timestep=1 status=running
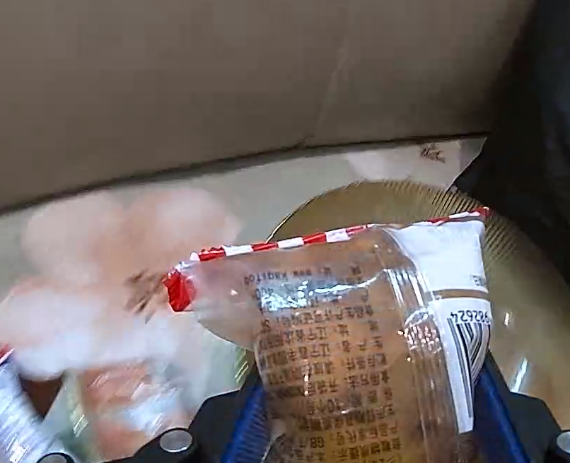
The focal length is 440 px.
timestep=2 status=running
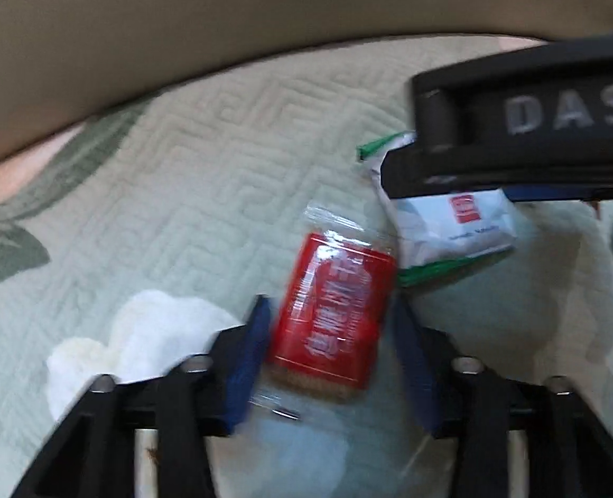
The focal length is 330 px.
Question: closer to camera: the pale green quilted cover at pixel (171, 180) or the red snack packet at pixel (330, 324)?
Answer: the red snack packet

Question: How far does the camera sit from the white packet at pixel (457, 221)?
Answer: ~12.2 cm

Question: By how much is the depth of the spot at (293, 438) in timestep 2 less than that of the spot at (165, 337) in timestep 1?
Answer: 18.7 cm

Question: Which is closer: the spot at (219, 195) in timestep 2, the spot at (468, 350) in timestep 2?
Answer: the spot at (468, 350) in timestep 2

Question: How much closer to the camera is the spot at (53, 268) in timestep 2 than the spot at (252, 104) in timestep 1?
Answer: 21.3 cm

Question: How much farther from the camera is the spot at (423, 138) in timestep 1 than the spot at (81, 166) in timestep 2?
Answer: 33.6 cm

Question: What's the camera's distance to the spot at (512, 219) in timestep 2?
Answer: ~14.0 cm

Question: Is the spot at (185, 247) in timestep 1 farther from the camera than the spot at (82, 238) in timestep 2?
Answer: yes

